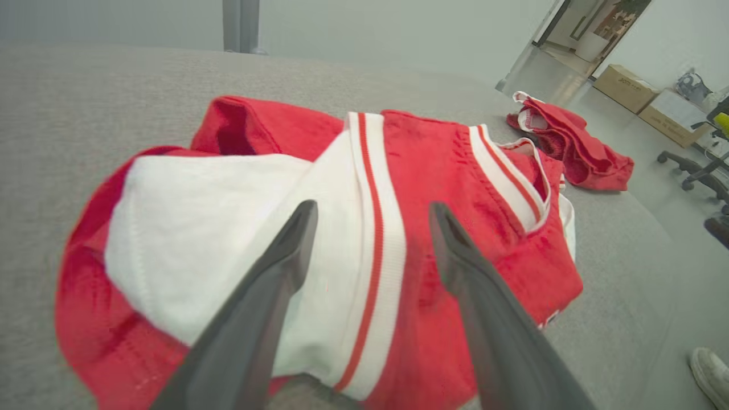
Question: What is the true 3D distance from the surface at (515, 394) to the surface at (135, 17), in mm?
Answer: Just about 689 mm.

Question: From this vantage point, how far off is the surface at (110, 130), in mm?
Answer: I'd estimate 168 mm.

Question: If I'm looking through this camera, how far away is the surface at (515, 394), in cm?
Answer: The surface at (515, 394) sits about 5.3 cm away.

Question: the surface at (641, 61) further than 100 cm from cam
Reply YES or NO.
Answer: YES

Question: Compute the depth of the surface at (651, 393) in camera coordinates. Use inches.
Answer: It's 7.8 in away.

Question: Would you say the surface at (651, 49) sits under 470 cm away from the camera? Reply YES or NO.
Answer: YES

